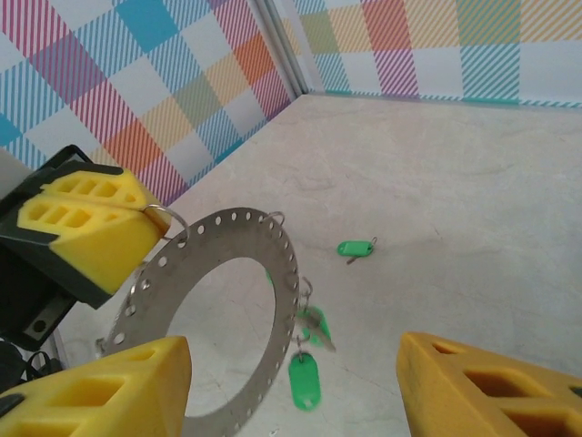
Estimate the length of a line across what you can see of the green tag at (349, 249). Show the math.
True size ≈ 4.5 cm
Edges: (337, 249), (372, 249)
Size in pixels = 372 − 337 = 35 px
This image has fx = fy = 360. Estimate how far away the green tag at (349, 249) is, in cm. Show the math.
Distance from the camera = focal length × true size / size in pixels = 360 × 4.5 / 35 = 46.3 cm
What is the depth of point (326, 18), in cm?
71.6
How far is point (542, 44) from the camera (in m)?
0.480
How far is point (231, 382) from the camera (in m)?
0.396
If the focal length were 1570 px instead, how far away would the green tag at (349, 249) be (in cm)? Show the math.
Distance from the camera = focal length × true size / size in pixels = 1570 × 4.5 / 35 = 201.9 cm
